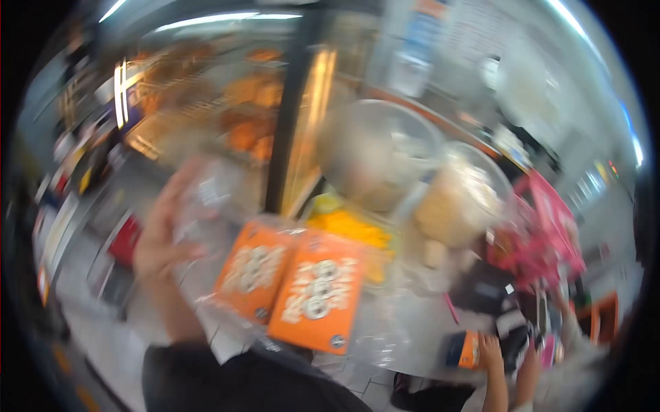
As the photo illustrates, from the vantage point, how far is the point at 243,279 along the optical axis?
335 mm

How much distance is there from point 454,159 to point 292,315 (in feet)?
1.961

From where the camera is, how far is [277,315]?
0.261 meters

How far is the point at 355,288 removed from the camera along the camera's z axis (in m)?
0.298

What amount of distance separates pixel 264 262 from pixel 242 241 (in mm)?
58

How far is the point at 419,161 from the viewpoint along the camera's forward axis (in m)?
0.587

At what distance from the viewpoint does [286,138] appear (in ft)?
1.020

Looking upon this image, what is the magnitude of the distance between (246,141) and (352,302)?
444 mm

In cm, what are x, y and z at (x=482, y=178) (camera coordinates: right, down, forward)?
(50.7, -11.1, 54.4)

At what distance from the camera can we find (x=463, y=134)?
1194 mm

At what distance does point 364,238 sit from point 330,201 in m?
0.145

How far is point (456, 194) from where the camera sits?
553 millimetres

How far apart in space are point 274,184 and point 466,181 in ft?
1.789

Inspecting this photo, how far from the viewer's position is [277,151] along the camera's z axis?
327 mm

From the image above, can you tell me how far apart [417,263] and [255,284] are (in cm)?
43.4

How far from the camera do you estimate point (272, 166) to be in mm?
349

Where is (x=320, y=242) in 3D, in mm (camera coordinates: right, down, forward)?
(-10, 47, 329)

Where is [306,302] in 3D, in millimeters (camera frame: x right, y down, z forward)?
(-28, 125, 276)
